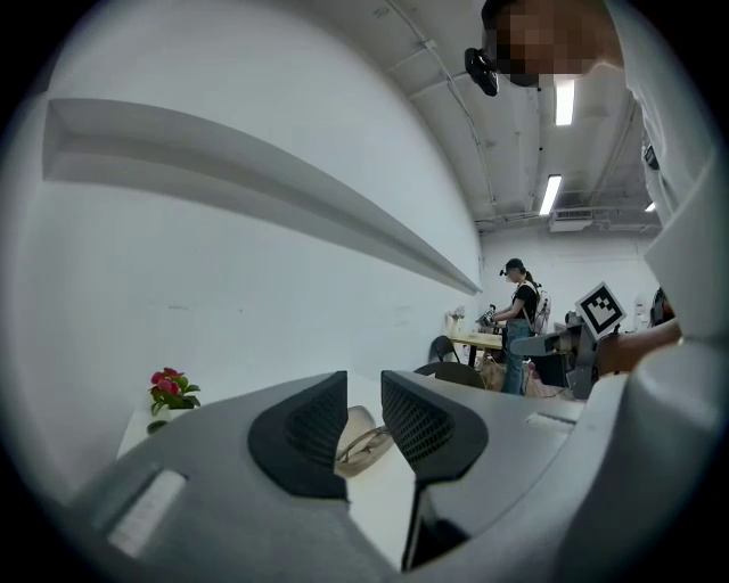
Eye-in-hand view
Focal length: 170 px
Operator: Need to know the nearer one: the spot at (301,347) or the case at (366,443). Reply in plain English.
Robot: The case at (366,443) is closer.
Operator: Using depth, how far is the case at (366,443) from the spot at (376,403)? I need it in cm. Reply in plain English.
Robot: Straight line: 22.7 cm.
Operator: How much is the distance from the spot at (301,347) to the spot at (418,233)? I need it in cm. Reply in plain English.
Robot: I get 84.7 cm.
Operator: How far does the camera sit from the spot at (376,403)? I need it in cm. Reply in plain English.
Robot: The camera is 50.2 cm from the spot at (376,403).
